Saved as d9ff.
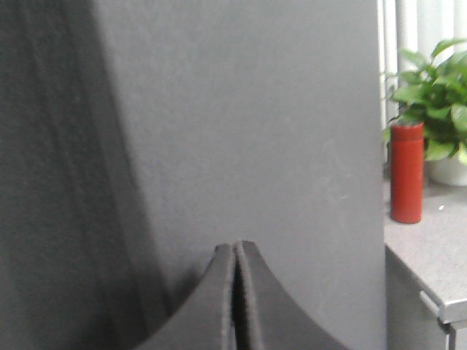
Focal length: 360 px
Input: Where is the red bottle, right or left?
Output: right
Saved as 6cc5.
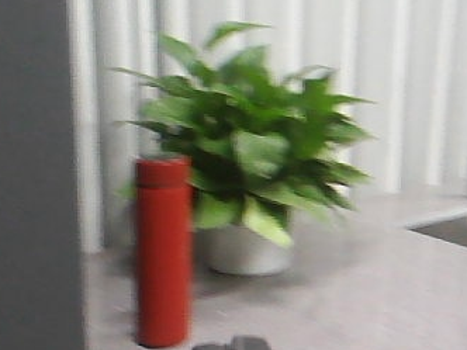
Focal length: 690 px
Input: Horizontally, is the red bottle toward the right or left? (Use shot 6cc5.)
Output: left
